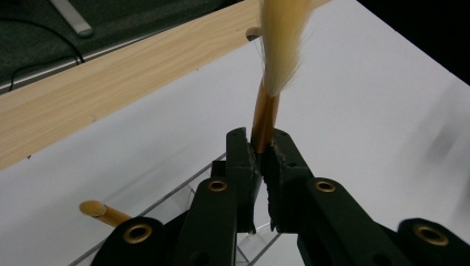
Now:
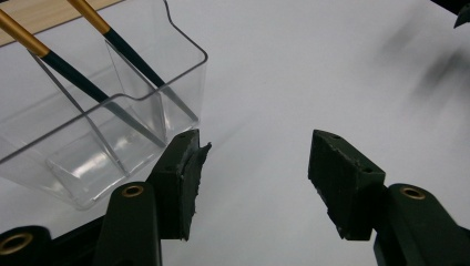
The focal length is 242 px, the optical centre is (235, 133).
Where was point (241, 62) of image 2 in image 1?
hidden
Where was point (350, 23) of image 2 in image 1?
[394, 111]
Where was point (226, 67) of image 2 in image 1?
hidden
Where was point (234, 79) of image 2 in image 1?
hidden
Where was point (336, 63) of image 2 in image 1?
[382, 159]
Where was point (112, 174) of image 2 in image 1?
out of view
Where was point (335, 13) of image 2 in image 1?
[379, 98]
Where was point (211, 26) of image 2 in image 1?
hidden
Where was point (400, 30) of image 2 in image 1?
[441, 119]
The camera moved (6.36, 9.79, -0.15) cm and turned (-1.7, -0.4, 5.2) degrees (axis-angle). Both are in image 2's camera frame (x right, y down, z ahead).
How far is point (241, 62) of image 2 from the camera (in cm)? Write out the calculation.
Same point in image 1: hidden, so can't triangulate
Depth by eye ~ 28.4 cm
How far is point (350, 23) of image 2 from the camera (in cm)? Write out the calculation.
Same point in image 1: (394, 111)
Lens distortion: small
Corrected for the turn = (394, 111) rotated by (1.7, 0.4, -5.2) degrees = (394, 89)
Shift in y = 89 - 23 = 66 px
Pixels from centre = 89 - 133 = -44 px
Depth = (focal length * move down - pixels from centre * move ahead) / shift = (242 * 9.79 - (-44) * (-0.15)) / 66 = (2369.18 - 6.6) / 66 = 2362.58 / 66 = 35.8 cm
